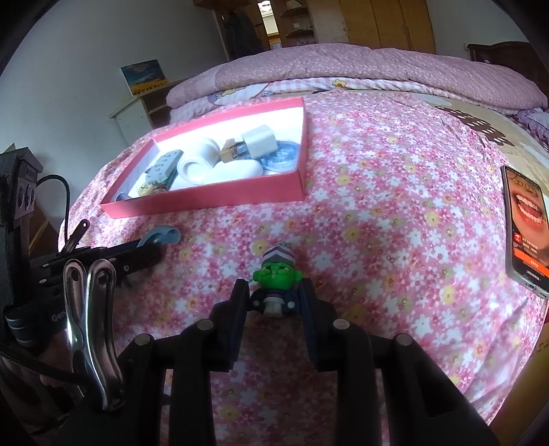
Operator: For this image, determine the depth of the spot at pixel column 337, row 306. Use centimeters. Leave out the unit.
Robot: 11.8
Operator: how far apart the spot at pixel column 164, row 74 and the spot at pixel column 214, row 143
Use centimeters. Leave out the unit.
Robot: 225.4
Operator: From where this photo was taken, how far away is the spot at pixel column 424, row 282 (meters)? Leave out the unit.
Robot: 0.109
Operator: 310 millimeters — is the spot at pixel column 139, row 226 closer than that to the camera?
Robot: yes
